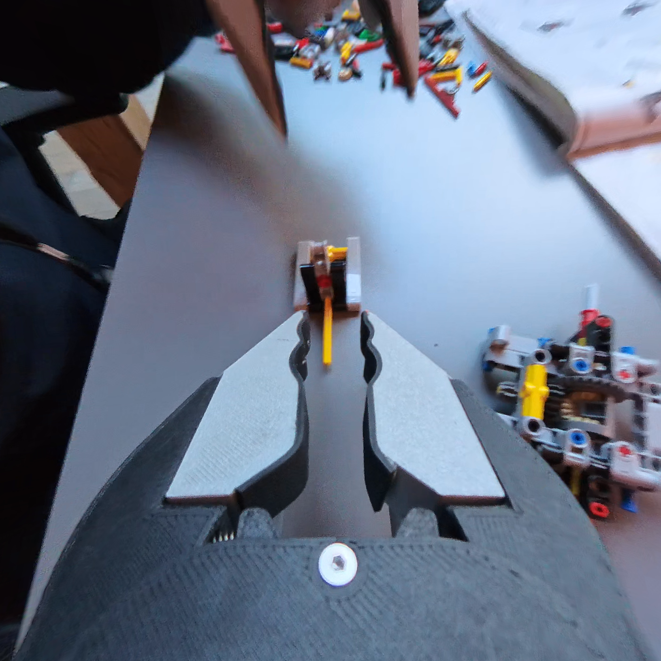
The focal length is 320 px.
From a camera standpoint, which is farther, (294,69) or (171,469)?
(294,69)

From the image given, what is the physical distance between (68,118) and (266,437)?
1.705 feet

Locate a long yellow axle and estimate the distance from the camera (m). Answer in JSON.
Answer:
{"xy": [327, 336], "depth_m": 0.180}

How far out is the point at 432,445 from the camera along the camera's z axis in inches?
2.85

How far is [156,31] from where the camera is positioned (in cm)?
27.9

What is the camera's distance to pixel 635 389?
5.36 inches

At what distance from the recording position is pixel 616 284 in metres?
0.181

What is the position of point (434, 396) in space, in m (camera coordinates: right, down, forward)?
(0.029, 0.019, 0.087)

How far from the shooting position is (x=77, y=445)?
0.568 ft

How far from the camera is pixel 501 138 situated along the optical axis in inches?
9.90

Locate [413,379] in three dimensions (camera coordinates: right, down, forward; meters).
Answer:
(0.025, 0.015, 0.093)

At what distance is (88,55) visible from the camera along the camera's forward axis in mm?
291

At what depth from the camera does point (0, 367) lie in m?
0.215

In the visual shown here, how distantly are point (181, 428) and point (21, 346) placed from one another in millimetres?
233

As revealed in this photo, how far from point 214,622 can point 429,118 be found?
332 millimetres

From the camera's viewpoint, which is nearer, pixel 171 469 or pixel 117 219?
pixel 171 469

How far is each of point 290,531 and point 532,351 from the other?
0.142 metres

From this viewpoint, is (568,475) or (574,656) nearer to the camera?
(574,656)
